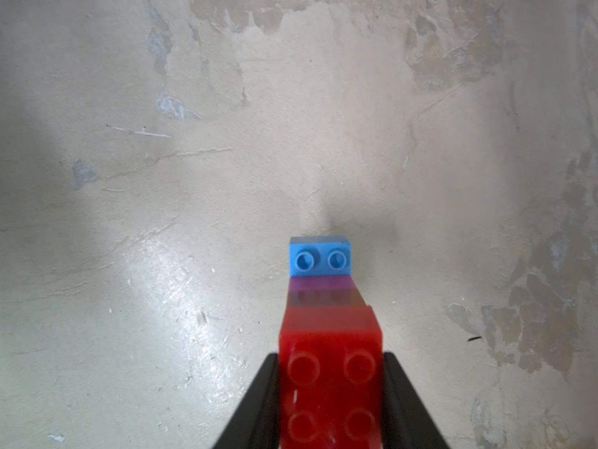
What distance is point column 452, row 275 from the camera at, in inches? 8.2 in.
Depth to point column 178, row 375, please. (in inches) 8.6 in.
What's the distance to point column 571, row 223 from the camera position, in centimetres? 20.3 cm.
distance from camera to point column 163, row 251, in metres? 0.208 m.
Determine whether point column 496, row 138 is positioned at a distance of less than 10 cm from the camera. No.
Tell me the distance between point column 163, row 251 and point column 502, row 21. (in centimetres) 28.6 cm.
